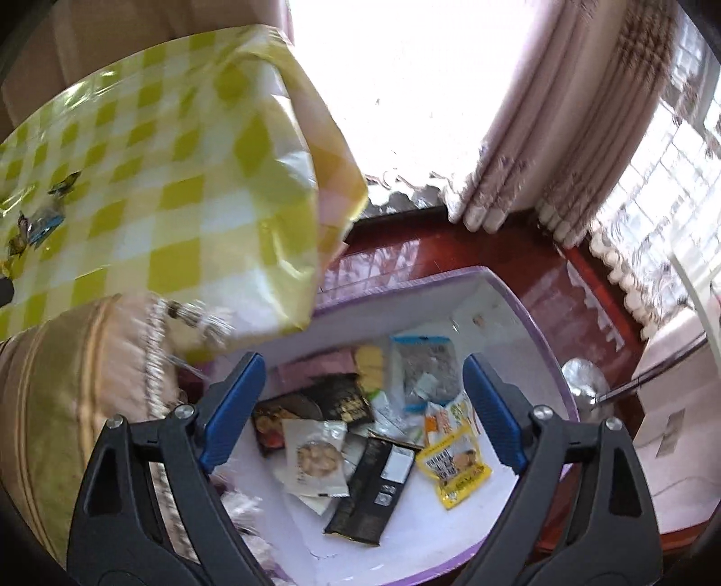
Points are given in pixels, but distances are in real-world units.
The segment joining point x=159, y=424 and point x=303, y=484 has a length of 22 cm.
The straight-line distance between point x=429, y=167 and point x=218, y=169 is 92 cm.
A straight line from point x=479, y=132 to point x=214, y=157 would be 83 cm long.
Point x=479, y=132 lies at roughly 77 cm from the camera.
In camera coordinates, point x=218, y=169 has a depth of 26 cm.
